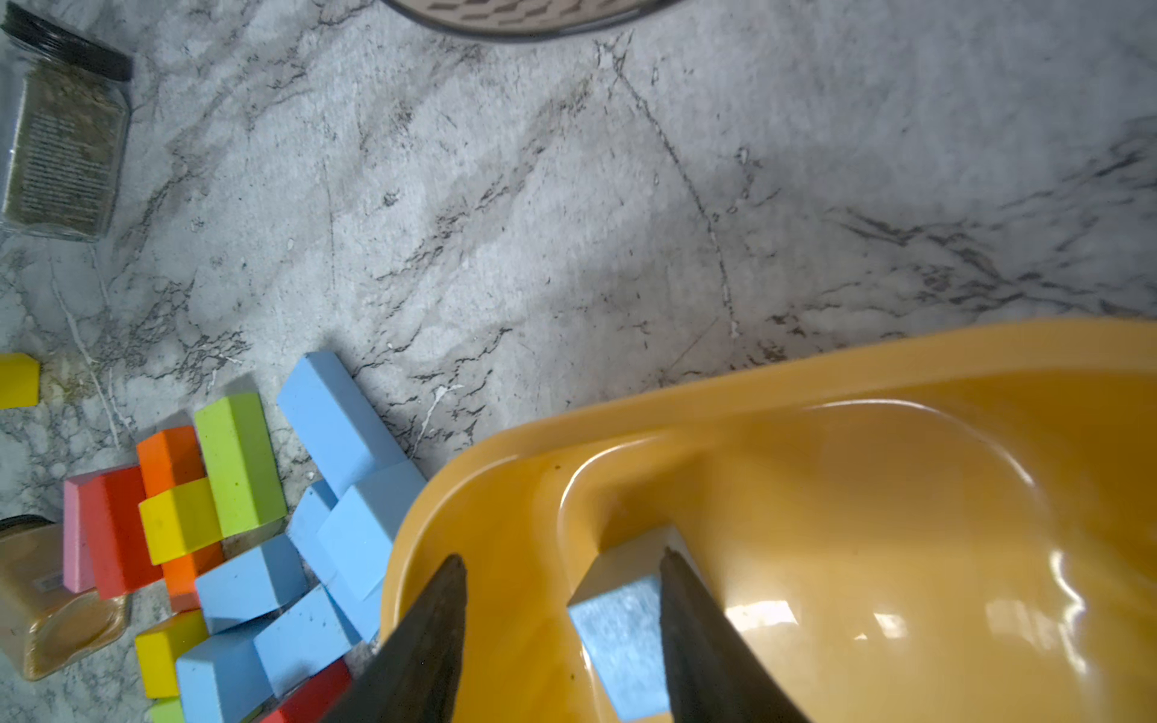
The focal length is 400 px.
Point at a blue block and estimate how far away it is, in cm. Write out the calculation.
Position in the image: (339, 428)
Opposite edges: (302, 442), (366, 400)
Apparent size = √((366 − 302)² + (442 − 400)²) = 77 px
Physical size ≈ 3.2 cm
Distance = focal length × physical size / apparent size = 400 × 3.2 / 77 = 16.6 cm
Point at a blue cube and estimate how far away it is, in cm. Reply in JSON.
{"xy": [359, 528], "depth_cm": 14.6}
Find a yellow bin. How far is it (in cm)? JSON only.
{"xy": [906, 495], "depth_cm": 10.4}
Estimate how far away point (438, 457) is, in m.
0.167
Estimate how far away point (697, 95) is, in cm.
12.3
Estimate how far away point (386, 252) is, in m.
0.173
